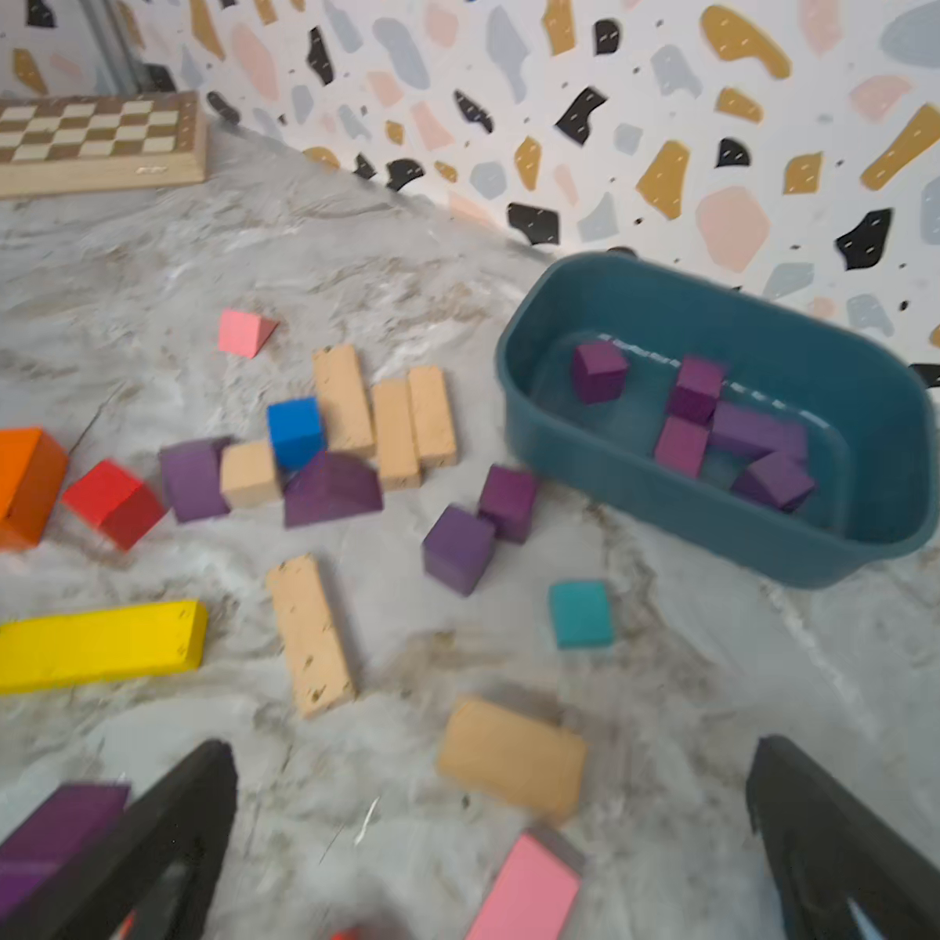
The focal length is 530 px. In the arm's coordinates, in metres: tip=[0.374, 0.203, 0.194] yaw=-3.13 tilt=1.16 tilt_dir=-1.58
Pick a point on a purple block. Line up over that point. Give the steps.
Purple block: pixel (81, 811)
Spot straight below the gripper: (477, 866)
Error right in the picture ~ -0.162 m
Error up in the picture ~ 0.013 m
Picture right, in the arm's axes = (cos(yaw), sin(yaw)) = (cos(-3.13), sin(-3.13)) = (-1.000, -0.012)
Picture up, in the arm's axes = (-sin(yaw), cos(yaw)) = (0.012, -1.000)
Move = error right * picture right + error up * picture up = -0.162 * (-1.000, -0.012) + 0.013 * (0.012, -1.000) = (0.162, -0.011) m
New position = tip + move = (0.374, 0.203) + (0.162, -0.011) = (0.536, 0.192) m
Length of the move = sqrt(0.162**2 + (-0.011)**2) = 0.162 m
Lined up to begin with (within 0.02 m)? 0.162 >= 0.02, so no
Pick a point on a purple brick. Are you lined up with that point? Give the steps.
Purple brick: pixel (331, 491)
Spot straight below the gripper: (477, 866)
Error right in the picture ~ -0.088 m
Error up in the picture ~ 0.157 m
Picture right, in the arm's axes = (cos(yaw), sin(yaw)) = (cos(-3.13), sin(-3.13)) = (-1.000, -0.012)
Picture up, in the arm's axes = (-sin(yaw), cos(yaw)) = (0.012, -1.000)
Move = error right * picture right + error up * picture up = -0.088 * (-1.000, -0.012) + 0.157 * (0.012, -1.000) = (0.090, -0.156) m
New position = tip + move = (0.374, 0.203) + (0.090, -0.156) = (0.464, 0.047) m
Length of the move = sqrt(0.090**2 + (-0.156)**2) = 0.180 m
Lined up (within 0.02 m)? 0.180 >= 0.02, so no
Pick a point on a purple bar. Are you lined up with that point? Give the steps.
Purple bar: pixel (509, 491)
Spot straight below the gripper: (477, 866)
Error right in the picture ~ 0.012 m
Error up in the picture ~ 0.158 m
Picture right, in the arm's axes = (cos(yaw), sin(yaw)) = (cos(-3.13), sin(-3.13)) = (-1.000, -0.012)
Picture up, in the arm's axes = (-sin(yaw), cos(yaw)) = (0.012, -1.000)
Move = error right * picture right + error up * picture up = 0.012 * (-1.000, -0.012) + 0.158 * (0.012, -1.000) = (-0.010, -0.158) m
New position = tip + move = (0.374, 0.203) + (-0.010, -0.158) = (0.364, 0.045) m
Length of the move = sqrt((-0.010)**2 + (-0.158)**2) = 0.158 m
Lined up (within 0.02 m)? 0.158 >= 0.02, so no
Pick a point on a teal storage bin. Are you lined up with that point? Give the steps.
Teal storage bin: pixel (807, 370)
Spot straight below the gripper: (477, 866)
Error right in the picture ~ 0.215 m
Error up in the picture ~ 0.260 m
Picture right, in the arm's axes = (cos(yaw), sin(yaw)) = (cos(-3.13), sin(-3.13)) = (-1.000, -0.012)
Picture up, in the arm's axes = (-sin(yaw), cos(yaw)) = (0.012, -1.000)
Move = error right * picture right + error up * picture up = 0.215 * (-1.000, -0.012) + 0.260 * (0.012, -1.000) = (-0.212, -0.263) m
New position = tip + move = (0.374, 0.203) + (-0.212, -0.263) = (0.162, -0.060) m
Length of the move = sqrt((-0.212)**2 + (-0.263)**2) = 0.338 m
Lined up (within 0.02 m)? 0.338 >= 0.02, so no
